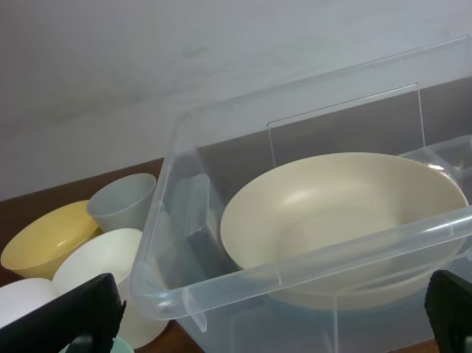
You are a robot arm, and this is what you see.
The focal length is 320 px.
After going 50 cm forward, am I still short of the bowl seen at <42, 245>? no
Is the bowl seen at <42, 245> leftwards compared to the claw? yes
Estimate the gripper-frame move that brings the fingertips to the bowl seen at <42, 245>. left by 30.0 cm, down by 18.7 cm and forward by 25.3 cm
